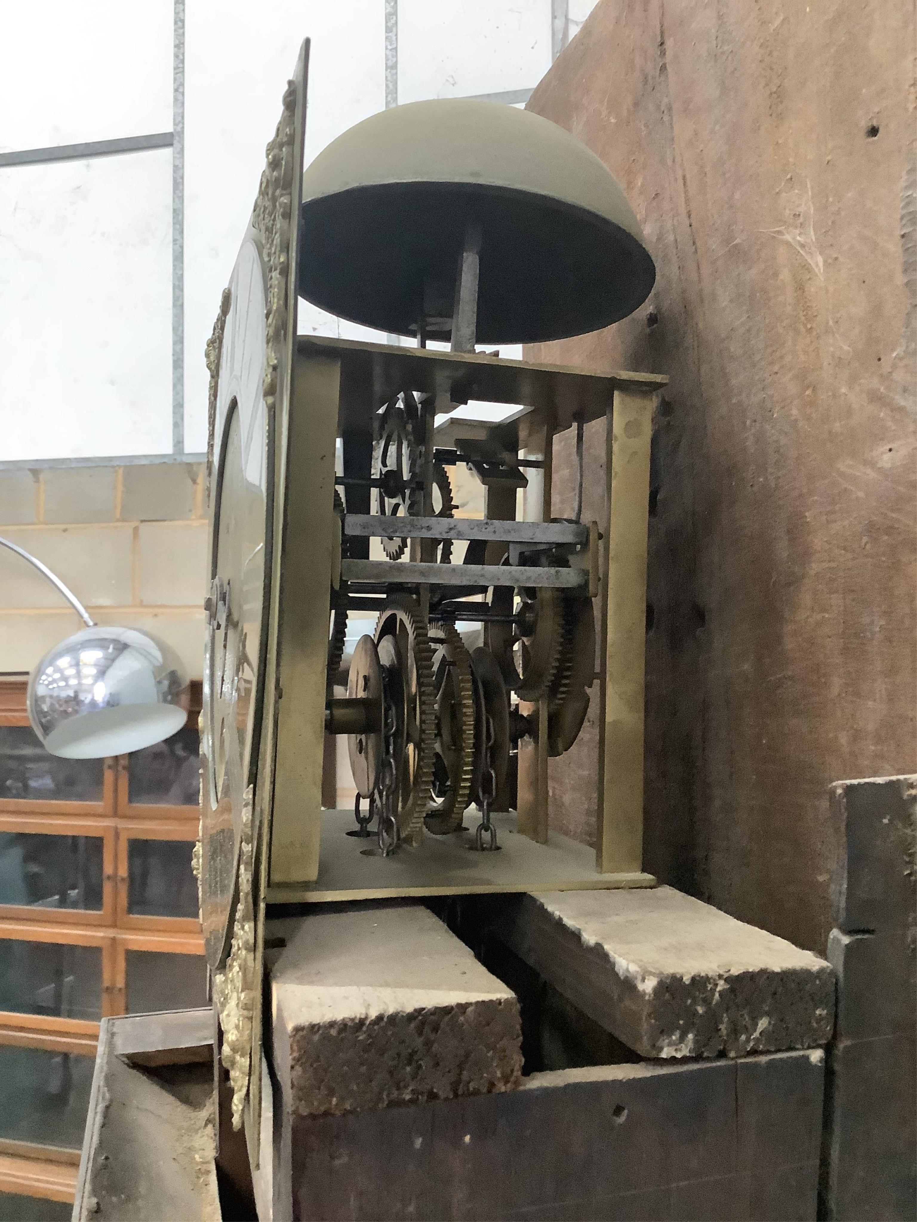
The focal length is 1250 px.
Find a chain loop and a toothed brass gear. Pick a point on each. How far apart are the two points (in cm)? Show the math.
Chain loop: pixel (388, 785), depth ≈ 41.8 cm
Toothed brass gear: pixel (412, 705), depth ≈ 39.1 cm
Offset in the image plane ≈ 3.0 cm
Depth offset = 41.8 - 39.1 = 2.7 cm
Straight-line distance = √(offset in the image plane² + depth offset²) = √(3.0² + 2.7²) = 4.0 cm
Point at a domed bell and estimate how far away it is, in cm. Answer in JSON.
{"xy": [452, 196], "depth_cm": 42.9}
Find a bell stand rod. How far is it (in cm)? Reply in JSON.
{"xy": [467, 291], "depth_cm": 42.2}
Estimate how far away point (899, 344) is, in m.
0.343
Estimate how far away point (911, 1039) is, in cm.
32.4
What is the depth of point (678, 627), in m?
0.437
